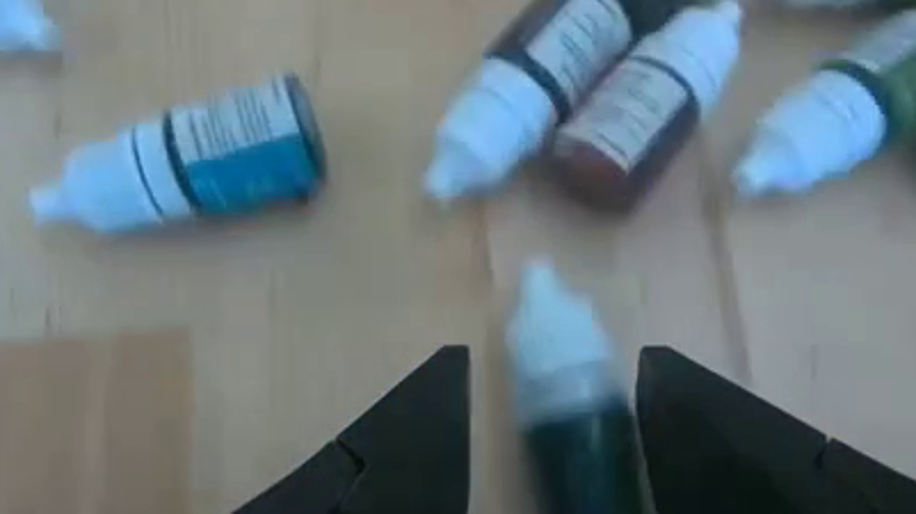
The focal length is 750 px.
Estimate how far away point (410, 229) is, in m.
0.135
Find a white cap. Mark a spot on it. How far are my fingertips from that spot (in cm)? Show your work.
Where the fingertips would meet: pixel (556, 372), depth ≈ 10.9 cm
White cap: pixel (825, 126), depth ≈ 12.8 cm
Forward = object depth - fingertip depth = 12.8 - 10.9 = 1.9 cm
Right of the fingertips ≈ 4.8 cm
Down from the fingertips ≈ -3.9 cm
Distance = √(forward² + right² + down²) = √(1.9² + 4.8² + (-3.9)²) = 6.5 cm
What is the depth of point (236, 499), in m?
0.119
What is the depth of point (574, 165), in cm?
12.6
